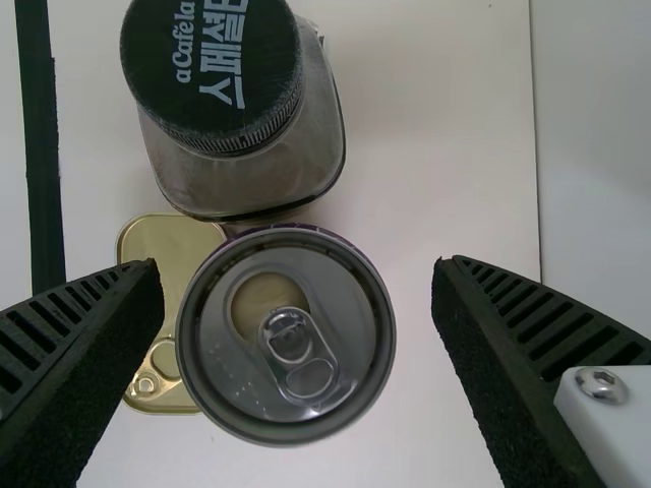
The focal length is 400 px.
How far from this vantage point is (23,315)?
8.1 centimetres

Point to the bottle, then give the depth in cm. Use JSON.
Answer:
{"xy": [210, 72], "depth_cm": 8.4}

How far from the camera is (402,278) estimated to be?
0.834ft

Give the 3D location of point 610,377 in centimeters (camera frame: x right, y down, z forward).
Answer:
(4.5, 2.1, 6.2)

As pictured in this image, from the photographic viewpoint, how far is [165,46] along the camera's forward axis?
84 millimetres

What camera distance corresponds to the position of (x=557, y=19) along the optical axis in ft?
0.78

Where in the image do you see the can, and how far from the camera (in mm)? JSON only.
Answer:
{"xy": [305, 351], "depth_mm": 100}

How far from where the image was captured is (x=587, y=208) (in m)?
0.22

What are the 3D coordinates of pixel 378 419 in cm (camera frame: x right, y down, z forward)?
(3.4, 11.2, 25.3)

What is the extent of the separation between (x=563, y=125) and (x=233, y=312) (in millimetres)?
232

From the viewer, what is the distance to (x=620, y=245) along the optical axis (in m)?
0.20

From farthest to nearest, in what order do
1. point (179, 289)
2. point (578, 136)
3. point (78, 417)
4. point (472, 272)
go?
point (578, 136) → point (179, 289) → point (472, 272) → point (78, 417)

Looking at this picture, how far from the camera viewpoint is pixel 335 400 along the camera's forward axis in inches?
3.95

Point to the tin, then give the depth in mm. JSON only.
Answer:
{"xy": [168, 264], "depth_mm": 197}

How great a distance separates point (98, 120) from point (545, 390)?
267 mm

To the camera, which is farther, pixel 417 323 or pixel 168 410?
pixel 417 323

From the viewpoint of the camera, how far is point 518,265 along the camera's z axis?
260 millimetres

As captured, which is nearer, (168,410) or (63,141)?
(168,410)

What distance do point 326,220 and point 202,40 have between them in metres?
0.17
